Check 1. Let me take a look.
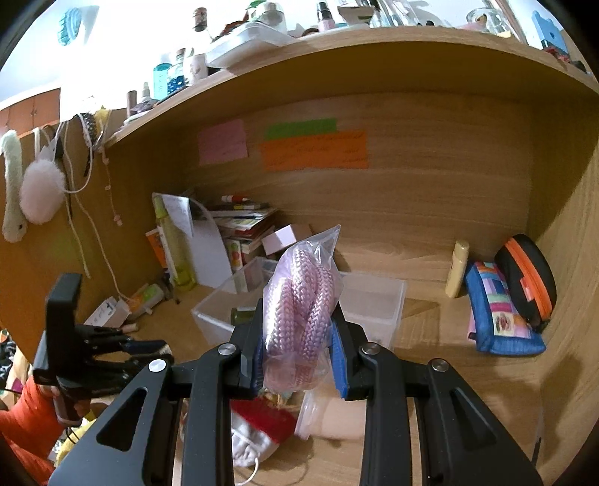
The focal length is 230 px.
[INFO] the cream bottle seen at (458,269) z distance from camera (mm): 307
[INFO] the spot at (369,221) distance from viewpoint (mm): 403
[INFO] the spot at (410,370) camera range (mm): 66
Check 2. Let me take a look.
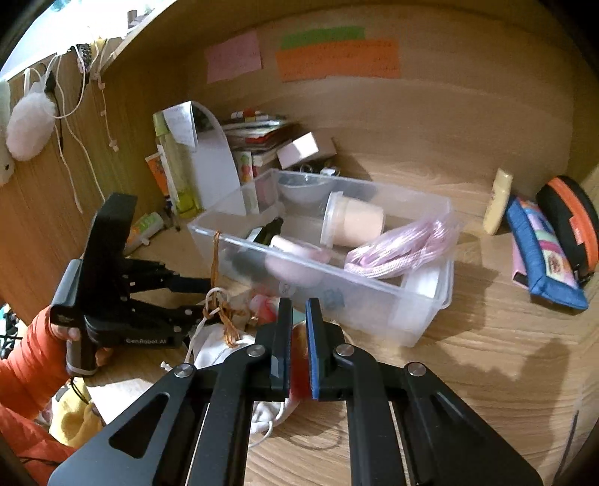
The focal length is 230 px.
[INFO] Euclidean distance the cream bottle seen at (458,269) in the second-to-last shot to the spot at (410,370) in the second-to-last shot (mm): 330
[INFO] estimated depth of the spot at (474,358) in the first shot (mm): 219
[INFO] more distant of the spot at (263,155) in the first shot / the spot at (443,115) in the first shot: spot at (263,155) in the first shot
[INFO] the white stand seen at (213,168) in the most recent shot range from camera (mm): 361
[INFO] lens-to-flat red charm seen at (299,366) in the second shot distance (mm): 110
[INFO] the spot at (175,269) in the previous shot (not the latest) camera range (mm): 448
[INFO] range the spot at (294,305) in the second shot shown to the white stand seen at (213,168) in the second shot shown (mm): 274
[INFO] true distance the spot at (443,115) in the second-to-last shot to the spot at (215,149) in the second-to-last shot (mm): 463
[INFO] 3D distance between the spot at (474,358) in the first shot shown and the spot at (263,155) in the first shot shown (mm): 504
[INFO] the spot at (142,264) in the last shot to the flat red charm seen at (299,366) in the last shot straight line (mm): 215
